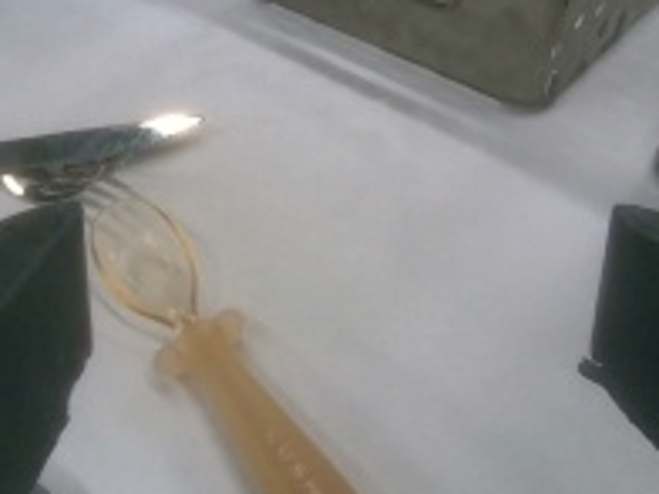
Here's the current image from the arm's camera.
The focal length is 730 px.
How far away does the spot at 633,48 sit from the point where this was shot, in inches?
approximately 11.1 inches
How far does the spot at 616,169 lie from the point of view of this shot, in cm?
approximately 24.2 centimeters
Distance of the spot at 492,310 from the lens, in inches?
approximately 8.3 inches
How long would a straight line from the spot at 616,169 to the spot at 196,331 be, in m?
approximately 0.143 meters
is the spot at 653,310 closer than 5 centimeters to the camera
no
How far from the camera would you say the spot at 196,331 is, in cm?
approximately 20.3 centimeters
